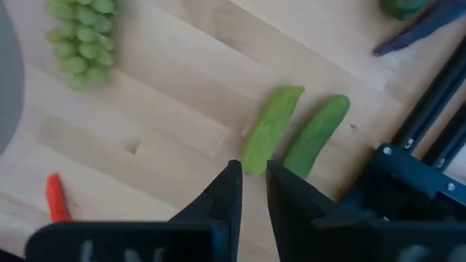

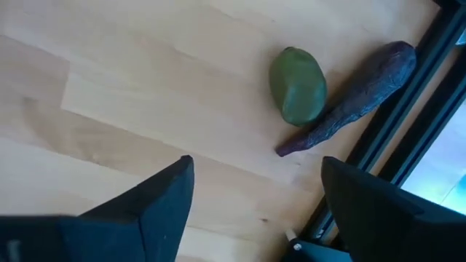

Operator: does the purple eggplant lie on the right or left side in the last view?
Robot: right
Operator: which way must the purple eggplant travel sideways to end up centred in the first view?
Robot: left
